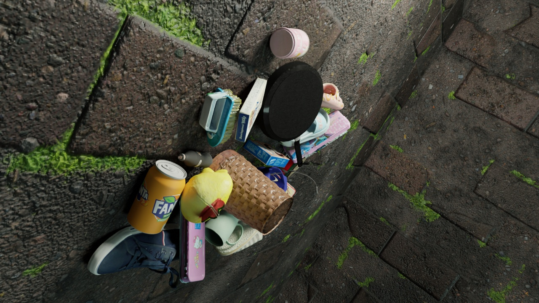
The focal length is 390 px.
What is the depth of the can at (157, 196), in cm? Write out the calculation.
Edge pixels: (174, 162), (140, 232)
True size parallel to the image plane ≈ 15.9 cm
Apparent size = sqrt((174 - 140)^2 + (232 - 162)^2) = 78 px
Distance = focal length * true size / apparent size = 390 * 15.9 / 78 = 79.5 cm
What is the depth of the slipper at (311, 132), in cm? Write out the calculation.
Edge pixels: (284, 146), (325, 111)
True size parallel to the image plane ≈ 17.1 cm
Apparent size = sqrt((325 - 284)^2 + (146 - 111)^2) = 54 px
Distance = focal length * true size / apparent size = 390 * 17.1 / 54 = 123.5 cm
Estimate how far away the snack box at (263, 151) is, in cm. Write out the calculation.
Edge pixels: (246, 142), (285, 166)
True size parallel to the image plane ≈ 13.5 cm
Apparent size = sqrt((285 - 246)^2 + (166 - 142)^2) = 46 px
Distance = focal length * true size / apparent size = 390 * 13.5 / 46 = 114.5 cm
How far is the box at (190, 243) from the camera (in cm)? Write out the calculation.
Edge pixels: (182, 213), (182, 282)
True size parallel to the image plane ≈ 16.8 cm
Apparent size = 282 - 213 = 69 px
Distance = focal length * true size / apparent size = 390 * 16.8 / 69 = 95.0 cm
